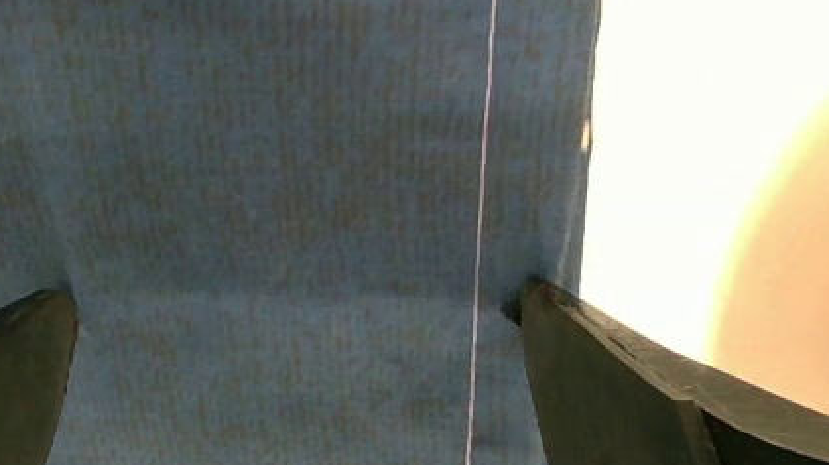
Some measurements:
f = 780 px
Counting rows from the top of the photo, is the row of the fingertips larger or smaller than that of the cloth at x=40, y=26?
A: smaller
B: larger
B
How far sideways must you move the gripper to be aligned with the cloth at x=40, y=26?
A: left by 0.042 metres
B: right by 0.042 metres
A
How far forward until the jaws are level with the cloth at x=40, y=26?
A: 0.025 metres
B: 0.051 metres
A
